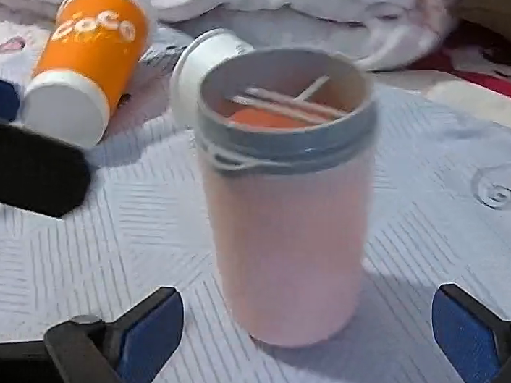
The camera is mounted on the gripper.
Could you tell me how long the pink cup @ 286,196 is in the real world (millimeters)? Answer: That's around 119 millimeters.
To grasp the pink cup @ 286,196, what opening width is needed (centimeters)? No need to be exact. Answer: Just about 6 centimeters.
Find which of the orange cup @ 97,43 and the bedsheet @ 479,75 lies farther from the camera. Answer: The bedsheet is the farther one.
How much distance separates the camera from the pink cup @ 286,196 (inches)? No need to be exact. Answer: Its depth is about 6 inches.
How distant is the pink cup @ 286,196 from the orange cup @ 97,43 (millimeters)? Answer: They're about 244 millimeters apart.
